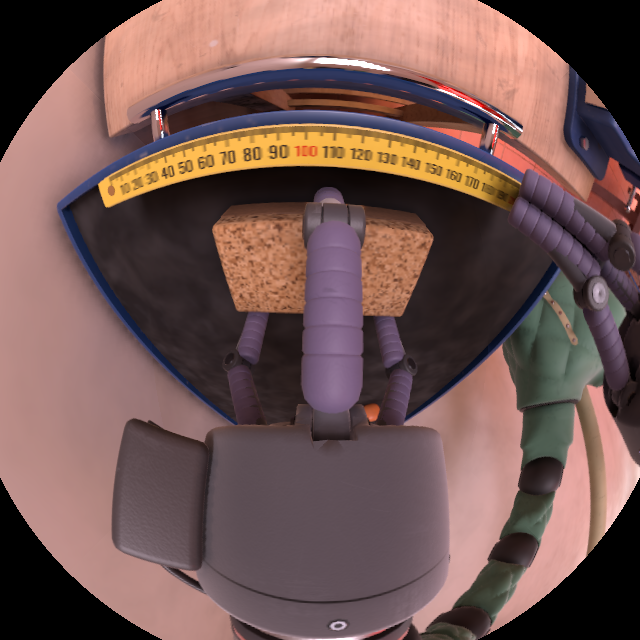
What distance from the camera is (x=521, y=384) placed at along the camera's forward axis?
317mm

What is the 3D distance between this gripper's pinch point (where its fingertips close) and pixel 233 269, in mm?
53

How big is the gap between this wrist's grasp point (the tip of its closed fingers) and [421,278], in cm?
7.5

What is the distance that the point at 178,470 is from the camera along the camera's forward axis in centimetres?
3.1

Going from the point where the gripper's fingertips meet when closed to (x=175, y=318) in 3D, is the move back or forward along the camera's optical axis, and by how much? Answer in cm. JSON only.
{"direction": "forward", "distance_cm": 5.6}

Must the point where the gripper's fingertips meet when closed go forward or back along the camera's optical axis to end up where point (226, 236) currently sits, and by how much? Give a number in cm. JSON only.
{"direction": "back", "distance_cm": 3.7}

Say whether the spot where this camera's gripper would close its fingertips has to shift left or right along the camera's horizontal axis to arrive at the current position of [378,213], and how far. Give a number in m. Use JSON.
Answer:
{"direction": "right", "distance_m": 0.028}

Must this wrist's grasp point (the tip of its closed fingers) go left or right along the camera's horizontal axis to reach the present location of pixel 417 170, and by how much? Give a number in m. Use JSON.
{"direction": "right", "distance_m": 0.035}

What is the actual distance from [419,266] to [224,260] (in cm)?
10.3

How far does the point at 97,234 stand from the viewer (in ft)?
0.33

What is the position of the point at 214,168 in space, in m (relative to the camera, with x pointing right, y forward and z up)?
(-0.041, 0.062, 0.059)

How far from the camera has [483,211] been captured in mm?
98

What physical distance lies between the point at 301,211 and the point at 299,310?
2.35 inches

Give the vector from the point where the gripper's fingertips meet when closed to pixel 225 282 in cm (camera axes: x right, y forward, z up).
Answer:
(-7.4, 2.2, 0.5)

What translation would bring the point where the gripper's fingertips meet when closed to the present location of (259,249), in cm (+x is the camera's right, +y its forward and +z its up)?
(-3.2, -3.1, 1.1)

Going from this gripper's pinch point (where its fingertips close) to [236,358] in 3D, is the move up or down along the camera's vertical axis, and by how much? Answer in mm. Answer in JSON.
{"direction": "down", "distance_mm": 45}

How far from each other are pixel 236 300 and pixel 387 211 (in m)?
0.10

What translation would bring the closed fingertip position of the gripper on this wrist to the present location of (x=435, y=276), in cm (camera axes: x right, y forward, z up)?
(8.4, 1.4, 0.9)

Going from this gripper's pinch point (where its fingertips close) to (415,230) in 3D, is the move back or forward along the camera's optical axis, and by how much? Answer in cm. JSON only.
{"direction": "back", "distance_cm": 3.8}

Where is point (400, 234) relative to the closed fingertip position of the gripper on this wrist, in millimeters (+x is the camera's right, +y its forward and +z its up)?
(36, -38, 16)
